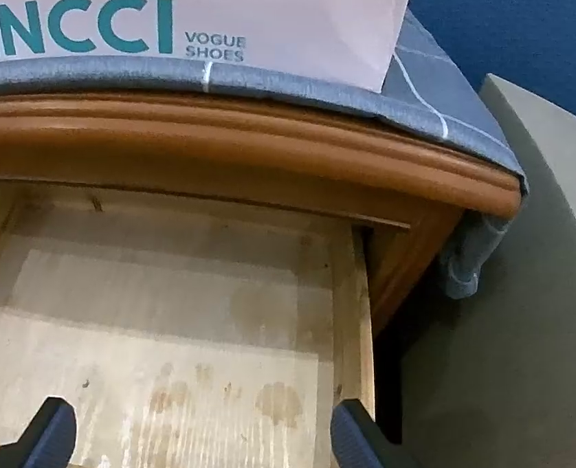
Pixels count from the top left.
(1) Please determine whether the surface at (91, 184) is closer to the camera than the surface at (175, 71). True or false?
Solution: False
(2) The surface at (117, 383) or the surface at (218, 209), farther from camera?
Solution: The surface at (218, 209)
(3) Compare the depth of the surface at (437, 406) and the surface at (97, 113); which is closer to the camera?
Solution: The surface at (97, 113)
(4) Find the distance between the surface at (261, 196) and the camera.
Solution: Approximately 28.3 cm
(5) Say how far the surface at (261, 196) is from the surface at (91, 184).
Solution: Approximately 12.0 cm
